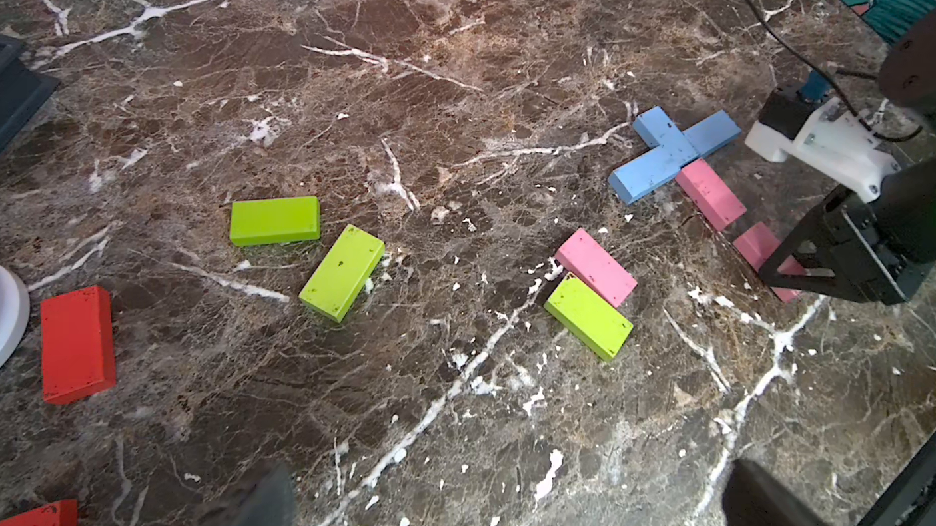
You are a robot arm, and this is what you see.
Question: Can you tell how far the lime green block located at [577, 305] is from the camera in mm? Use a full sentence.
Answer: From the lens, the lime green block located at [577, 305] is about 331 millimetres away.

Question: Is the target, the lime green block located at [577, 305], left or right of where the fingers are? Use a full sentence.
Answer: Measured against the claw, the lime green block located at [577, 305] lies right.

